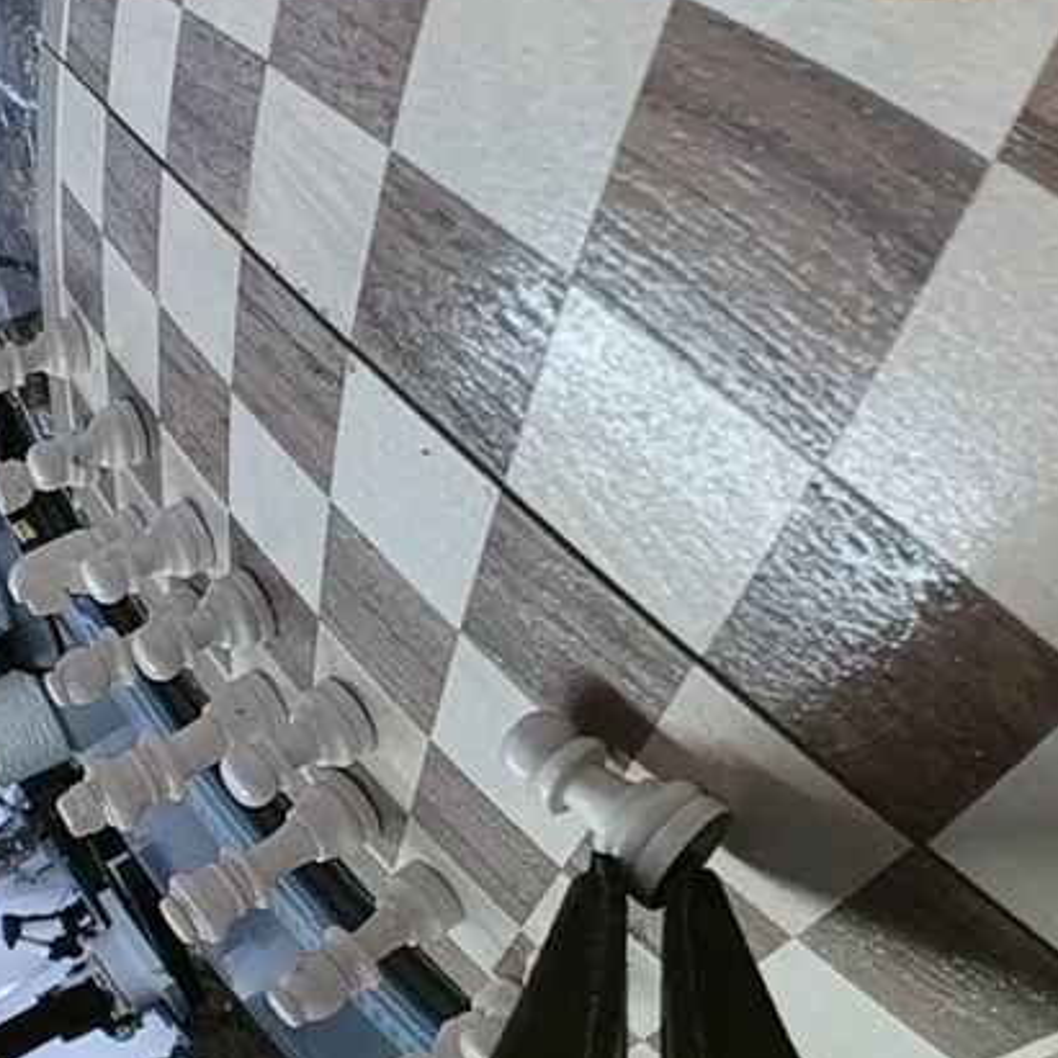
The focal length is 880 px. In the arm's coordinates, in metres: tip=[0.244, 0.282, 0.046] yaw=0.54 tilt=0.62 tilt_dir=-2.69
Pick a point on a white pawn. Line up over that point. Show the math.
White pawn: at (647, 822)
Where the gripper would land: (701, 844)
Gap right in the image ≈ 0.000 m
Gap up in the image ≈ 0.014 m
Image right, in the arm's axes = (cos(yaw), sin(yaw)) = (cos(0.54), sin(0.54)) = (0.858, 0.514)
Image up, in the arm's axes = (-sin(yaw), cos(yaw)) = (-0.514, 0.858)
Move = gap right · image right + gap up · image up = 0.000 · (0.858, 0.514) + 0.014 · (-0.514, 0.858) = (-0.007, 0.012) m
New position = tip + move = (0.244, 0.282) + (-0.007, 0.012) = (0.237, 0.294) m
Distance to move = √((-0.007)² + 0.012²) = 0.014 m
Already lined up (within 0.02 m)? 0.014 < 0.02, so yes
